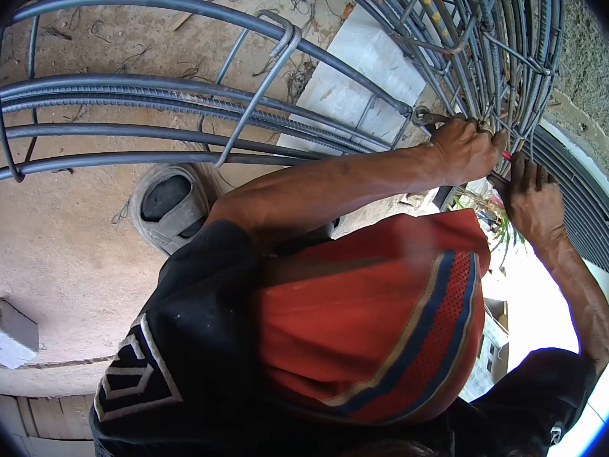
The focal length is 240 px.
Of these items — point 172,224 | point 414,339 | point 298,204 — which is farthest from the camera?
point 172,224

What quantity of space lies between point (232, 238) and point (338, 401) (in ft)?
0.413

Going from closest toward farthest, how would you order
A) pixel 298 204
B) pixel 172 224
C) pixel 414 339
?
1. pixel 414 339
2. pixel 298 204
3. pixel 172 224

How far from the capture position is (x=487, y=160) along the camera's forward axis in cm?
19.2

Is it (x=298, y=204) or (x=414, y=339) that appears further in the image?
(x=298, y=204)

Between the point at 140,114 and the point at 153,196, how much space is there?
0.110m

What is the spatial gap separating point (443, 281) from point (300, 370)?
0.082 meters

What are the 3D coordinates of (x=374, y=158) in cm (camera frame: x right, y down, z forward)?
(6.9, -6.8, 21.7)

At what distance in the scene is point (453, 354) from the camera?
8.3cm

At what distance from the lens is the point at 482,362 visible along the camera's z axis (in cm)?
260.9

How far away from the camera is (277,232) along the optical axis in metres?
0.208

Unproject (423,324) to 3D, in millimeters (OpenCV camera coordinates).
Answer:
(55, 44, 92)

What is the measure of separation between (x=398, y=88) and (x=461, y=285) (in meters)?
0.351

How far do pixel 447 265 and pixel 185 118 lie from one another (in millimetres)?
306

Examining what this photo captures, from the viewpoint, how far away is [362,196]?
0.212 meters

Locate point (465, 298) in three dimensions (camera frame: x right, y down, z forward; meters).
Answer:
(0.083, 0.036, 0.096)

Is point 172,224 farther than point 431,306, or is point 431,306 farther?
point 172,224

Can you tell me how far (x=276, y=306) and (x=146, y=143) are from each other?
255 millimetres

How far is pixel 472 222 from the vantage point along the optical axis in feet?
1.045

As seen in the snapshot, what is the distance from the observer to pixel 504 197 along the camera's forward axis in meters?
0.200

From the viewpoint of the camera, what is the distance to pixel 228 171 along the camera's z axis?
0.351 meters

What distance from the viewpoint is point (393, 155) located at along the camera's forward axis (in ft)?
0.719
